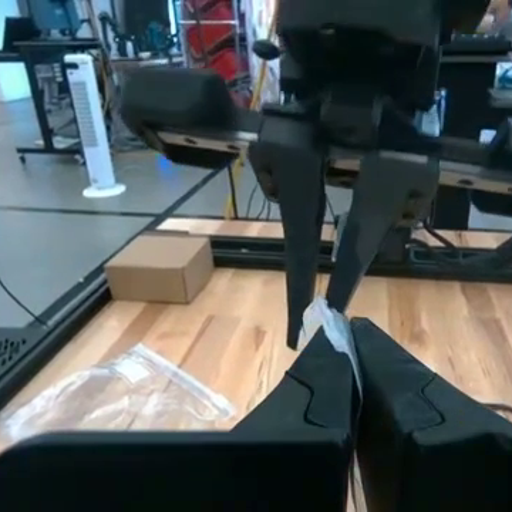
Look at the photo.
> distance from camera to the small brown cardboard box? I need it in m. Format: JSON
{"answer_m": 0.581}
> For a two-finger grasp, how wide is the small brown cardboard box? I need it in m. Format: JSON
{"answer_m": 0.138}
